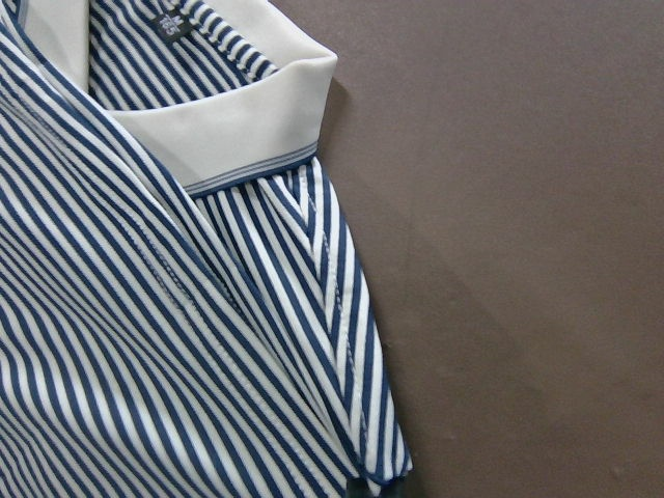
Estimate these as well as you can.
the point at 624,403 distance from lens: 168 millimetres
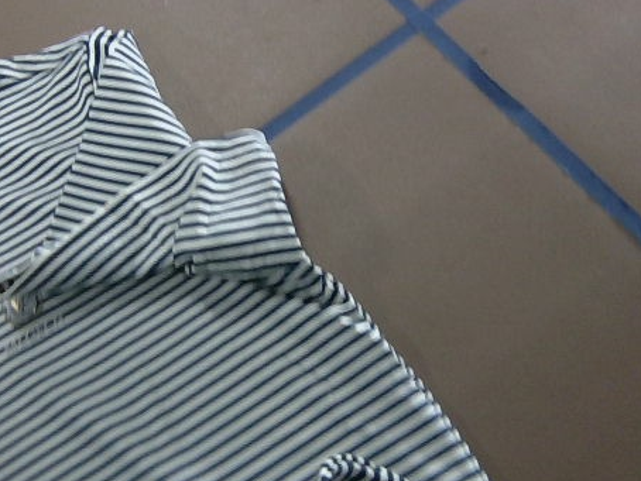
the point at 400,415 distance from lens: 284 millimetres
